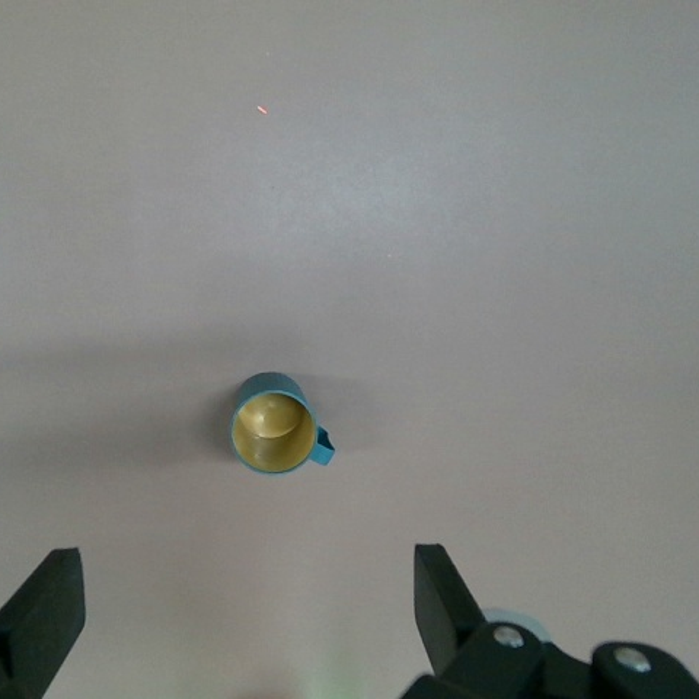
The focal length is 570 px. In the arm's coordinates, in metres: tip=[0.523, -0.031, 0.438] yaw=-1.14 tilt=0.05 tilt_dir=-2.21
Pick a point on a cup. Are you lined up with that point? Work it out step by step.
Cup: pixel (277, 424)
Spot straight below the gripper: (262, 344)
Gap right in the picture ≈ 0.014 m
Gap up in the picture ≈ -0.086 m
Picture right, in the arm's axes = (cos(yaw), sin(yaw)) = (cos(-1.14), sin(-1.14)) = (0.418, -0.909)
Picture up, in the arm's axes = (-sin(yaw), cos(yaw)) = (0.909, 0.418)
Move = gap right · picture right + gap up · picture up = 0.014 · (0.418, -0.909) + (-0.086) · (0.909, 0.418) = (-0.072, -0.049) m
Goal = tip + move = (0.523, -0.031) + (-0.072, -0.049) = (0.451, -0.080) m
Length of the move = √((-0.072)² + (-0.049)²) = 0.087 m
Lined up (within 0.02 m)? 0.087 ≥ 0.02, so no
